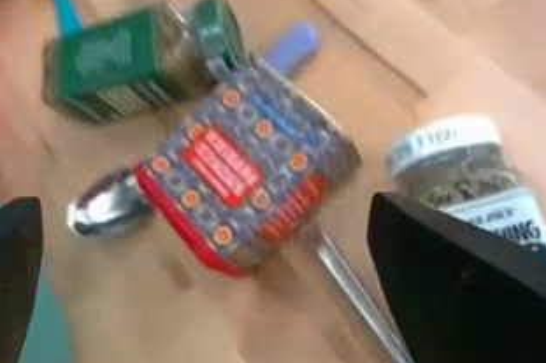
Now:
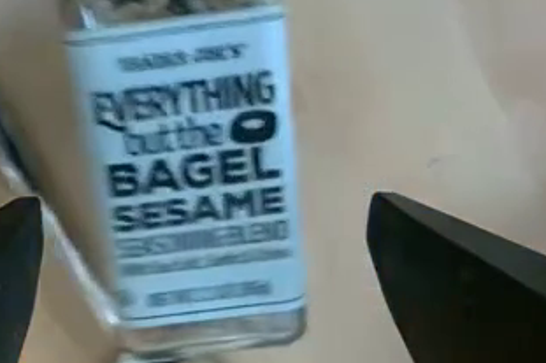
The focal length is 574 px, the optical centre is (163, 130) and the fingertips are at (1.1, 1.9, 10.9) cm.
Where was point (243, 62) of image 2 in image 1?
[515, 217]
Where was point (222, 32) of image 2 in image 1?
[498, 205]
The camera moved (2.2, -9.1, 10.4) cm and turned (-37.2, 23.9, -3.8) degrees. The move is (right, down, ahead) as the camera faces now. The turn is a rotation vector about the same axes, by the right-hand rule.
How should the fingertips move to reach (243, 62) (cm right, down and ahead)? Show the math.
In image 1: (515, 217)
Lens distortion: small
With the camera's turn undone = (515, 217) rotated by (37.2, -23.9, 3.8) degrees = (260, -155)
Shift in y = -155 - 62 = -217 px
Pixels from centre = -155 - 130 = -285 px
Depth = (focal length · move down - pixels from centre · move ahead) / shift = (574 · (-9.1) - (-285) · 10.4) / (-217) = (-5223.4 - (-2964)) / (-217) = -2259.4 / (-217) = 10.4 cm
Right of the camera = (x - centre x) · depth / focal length = (243 - 163) · 10.4 / 574 = 1.4 cm
Down from the camera = (y - centre y) · depth / focal length = (62 - 130) · 10.4 / 574 = -1.2 cm
Offset = (right, down, depth) - fingertips = (1.4, -1.2, 10.4) - (1.1, 1.9, 10.9) = (0.3, -3.1, -0.5) cm
Would the fingertips close on that exact spot? no
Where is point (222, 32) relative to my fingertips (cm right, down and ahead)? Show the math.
In image 1: (498, 205)
Lens distortion: small
With the camera's turn undone = (498, 205) rotated by (37.2, -23.9, 3.8) degrees = (249, -170)
Shift in y = -170 - 32 = -202 px
Pixels from centre = -170 - 130 = -300 px
Depth = (focal length · move down - pixels from centre · move ahead) / shift = (574 · (-9.1) - (-300) · 10.4) / (-202) = (-5223.4 - (-3120)) / (-202) = -2103.4 / (-202) = 10.4 cm
Right of the camera = (x - centre x) · depth / focal length = (222 - 163) · 10.4 / 574 = 1.1 cm
Down from the camera = (y - centre y) · depth / focal length = (32 - 130) · 10.4 / 574 = -1.8 cm
Offset = (right, down, depth) - fingertips = (1.1, -1.8, 10.4) - (1.1, 1.9, 10.9) = (0.0, -3.7, -0.5) cm
Would the fingertips close on that exact spot? no
